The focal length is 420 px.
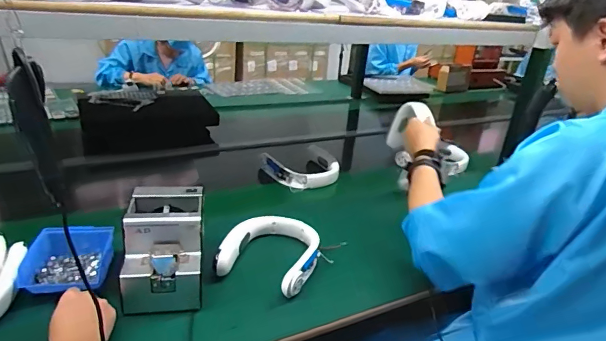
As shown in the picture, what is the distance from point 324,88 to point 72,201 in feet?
4.460

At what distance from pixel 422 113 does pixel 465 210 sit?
0.523 meters

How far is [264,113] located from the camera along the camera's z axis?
6.412 feet

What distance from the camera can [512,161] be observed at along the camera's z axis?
0.639m

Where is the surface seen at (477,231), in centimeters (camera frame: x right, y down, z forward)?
(28.1, 9.8, 67.1)

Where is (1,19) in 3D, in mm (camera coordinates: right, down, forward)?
(-478, -239, 660)

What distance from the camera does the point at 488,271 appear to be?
701 millimetres

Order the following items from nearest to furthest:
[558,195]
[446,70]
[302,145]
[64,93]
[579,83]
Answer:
1. [558,195]
2. [579,83]
3. [302,145]
4. [64,93]
5. [446,70]

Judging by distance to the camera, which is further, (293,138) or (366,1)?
(293,138)

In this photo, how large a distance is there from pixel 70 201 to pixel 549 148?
120.7cm

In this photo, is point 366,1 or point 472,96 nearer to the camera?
point 366,1

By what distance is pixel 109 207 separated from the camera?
1.258 metres

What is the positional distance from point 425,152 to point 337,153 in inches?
27.76

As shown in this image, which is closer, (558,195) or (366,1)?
(558,195)

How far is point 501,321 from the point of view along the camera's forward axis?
27.50 inches

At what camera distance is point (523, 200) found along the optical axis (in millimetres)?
604

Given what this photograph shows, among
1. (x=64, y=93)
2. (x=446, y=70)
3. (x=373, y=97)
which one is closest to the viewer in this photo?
(x=64, y=93)

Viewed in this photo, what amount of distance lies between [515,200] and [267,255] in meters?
0.490

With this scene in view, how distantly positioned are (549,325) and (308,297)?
394mm

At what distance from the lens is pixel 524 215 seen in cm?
61.5

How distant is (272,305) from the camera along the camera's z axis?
73.9 cm

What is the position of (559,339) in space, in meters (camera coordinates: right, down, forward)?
(0.403, 0.265, 0.655)

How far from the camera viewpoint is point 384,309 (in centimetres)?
75.4
